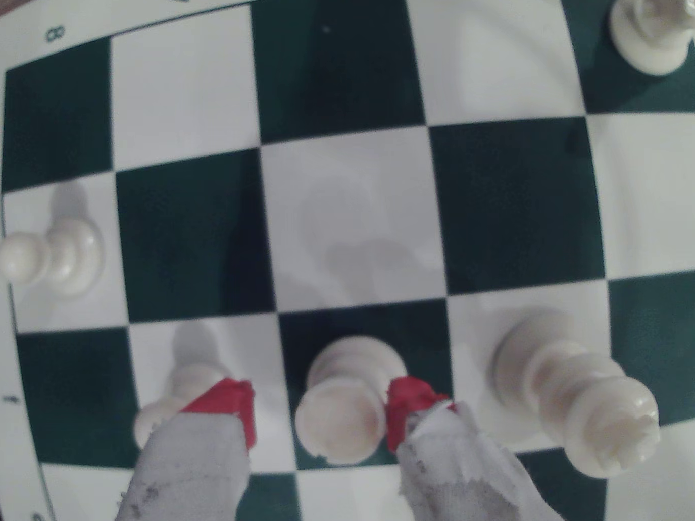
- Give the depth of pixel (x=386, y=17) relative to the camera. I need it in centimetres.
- Close to 13 centimetres.
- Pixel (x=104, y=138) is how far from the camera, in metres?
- 0.14 metres.
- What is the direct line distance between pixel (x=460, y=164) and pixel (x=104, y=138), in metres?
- Best guess: 0.09 metres.
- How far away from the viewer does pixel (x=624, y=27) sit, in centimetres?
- About 12 centimetres from the camera.
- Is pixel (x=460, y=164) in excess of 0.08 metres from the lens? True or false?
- True.
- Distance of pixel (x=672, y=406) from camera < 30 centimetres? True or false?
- True.
